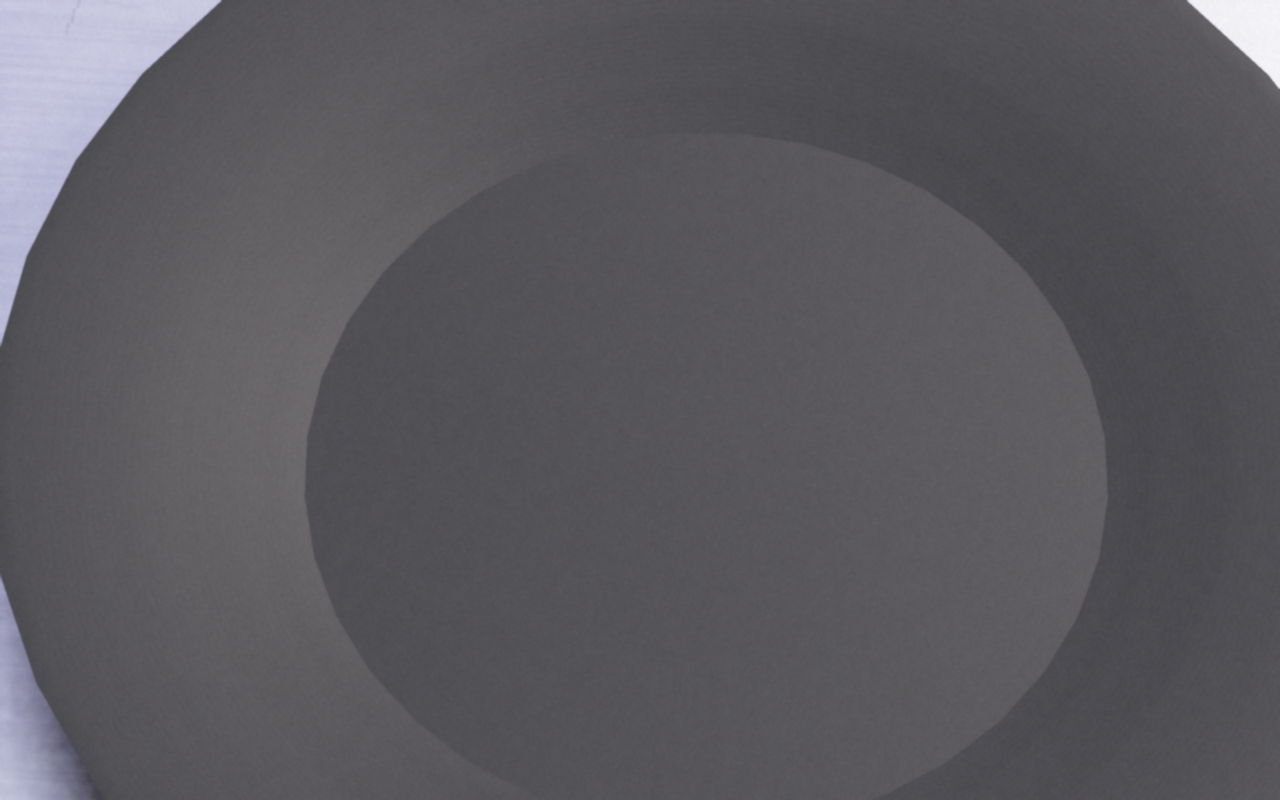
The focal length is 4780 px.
distance from camera to the point at (x=1062, y=288)? Reply in plain English.
The depth of the point at (x=1062, y=288) is 69.4cm.
From this vantage point, how far off is the point at (x=470, y=3)? Reply in plain English.
Relative to the camera, the point at (x=470, y=3) sits at a depth of 71.0cm.
Give me the depth of the point at (x=682, y=298). Reply in plain English.
The distance from the camera to the point at (x=682, y=298) is 69.5cm.
How far back from the lens is the point at (x=60, y=390)? Reply in plain English.
The point at (x=60, y=390) lies at roughly 67.2cm from the camera.
Does the point at (x=352, y=393) fall at a range of less than 100cm from the camera?
Yep.
what depth is the point at (x=756, y=81) at
Reply in plain English.
Along the camera's viewing axis, the point at (x=756, y=81) is 71.0cm out.
